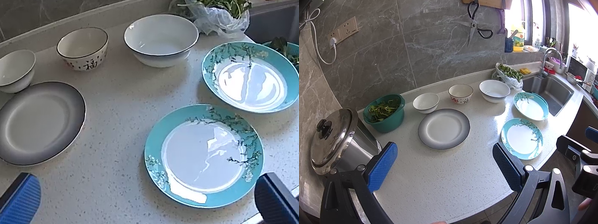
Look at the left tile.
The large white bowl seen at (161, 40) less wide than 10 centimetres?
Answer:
No
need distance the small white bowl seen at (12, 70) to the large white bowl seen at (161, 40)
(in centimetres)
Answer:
35.2 centimetres
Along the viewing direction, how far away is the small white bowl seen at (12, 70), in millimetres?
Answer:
538 millimetres
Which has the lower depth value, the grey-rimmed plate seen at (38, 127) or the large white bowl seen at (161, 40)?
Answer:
The grey-rimmed plate
